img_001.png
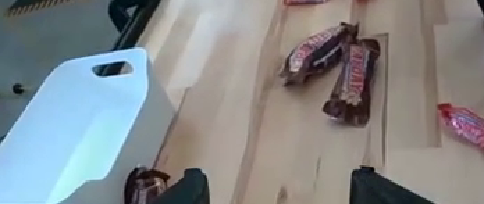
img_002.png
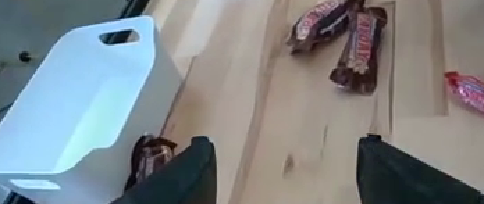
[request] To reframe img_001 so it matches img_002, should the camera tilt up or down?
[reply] Down.
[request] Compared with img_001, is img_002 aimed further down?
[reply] Yes.
